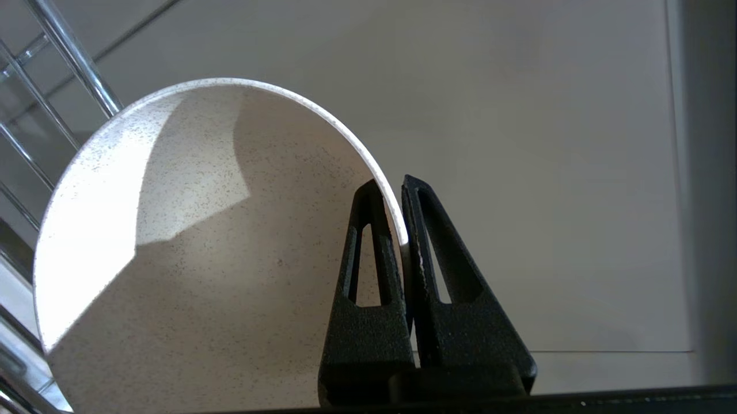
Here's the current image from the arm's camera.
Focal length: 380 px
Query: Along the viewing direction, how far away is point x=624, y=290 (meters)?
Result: 0.231 m
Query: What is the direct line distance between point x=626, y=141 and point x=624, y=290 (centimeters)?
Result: 10.2 cm
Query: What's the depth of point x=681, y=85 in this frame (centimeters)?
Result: 16.4 cm
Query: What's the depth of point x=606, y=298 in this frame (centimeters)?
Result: 23.9 cm
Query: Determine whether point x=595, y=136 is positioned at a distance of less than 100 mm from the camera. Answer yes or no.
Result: No
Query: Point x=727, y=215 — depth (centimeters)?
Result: 18.7 cm
